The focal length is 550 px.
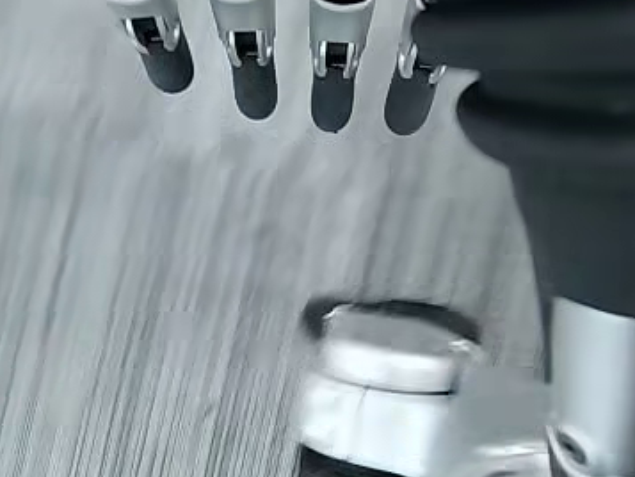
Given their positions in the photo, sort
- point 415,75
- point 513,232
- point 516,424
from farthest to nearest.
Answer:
1. point 513,232
2. point 516,424
3. point 415,75

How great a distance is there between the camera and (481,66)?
0.062 metres

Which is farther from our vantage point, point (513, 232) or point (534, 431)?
point (513, 232)

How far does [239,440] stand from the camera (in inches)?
24.34

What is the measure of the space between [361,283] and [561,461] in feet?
1.672

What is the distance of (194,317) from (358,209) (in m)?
0.221

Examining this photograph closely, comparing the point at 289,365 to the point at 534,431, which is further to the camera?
the point at 289,365

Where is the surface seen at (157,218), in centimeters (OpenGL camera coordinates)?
(-18.3, 2.4, -62.7)

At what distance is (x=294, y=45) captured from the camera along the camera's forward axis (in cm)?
62.5

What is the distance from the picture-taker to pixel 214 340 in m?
0.621

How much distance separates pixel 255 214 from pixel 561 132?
0.569 meters

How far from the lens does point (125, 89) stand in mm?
632

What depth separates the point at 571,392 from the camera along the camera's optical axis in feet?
0.290

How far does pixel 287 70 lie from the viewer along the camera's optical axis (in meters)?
0.625

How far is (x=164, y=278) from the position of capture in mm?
625

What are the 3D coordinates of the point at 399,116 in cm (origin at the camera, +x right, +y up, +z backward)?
(3.4, 5.1, -23.9)

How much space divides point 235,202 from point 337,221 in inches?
4.56

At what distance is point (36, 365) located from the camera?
630mm

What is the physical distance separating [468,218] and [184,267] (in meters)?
0.319

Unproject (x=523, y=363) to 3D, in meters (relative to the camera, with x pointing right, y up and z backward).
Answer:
(0.219, -0.134, -0.604)

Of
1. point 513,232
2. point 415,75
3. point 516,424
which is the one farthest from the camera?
point 513,232

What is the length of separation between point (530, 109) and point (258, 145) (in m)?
0.576

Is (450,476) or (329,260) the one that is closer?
(450,476)
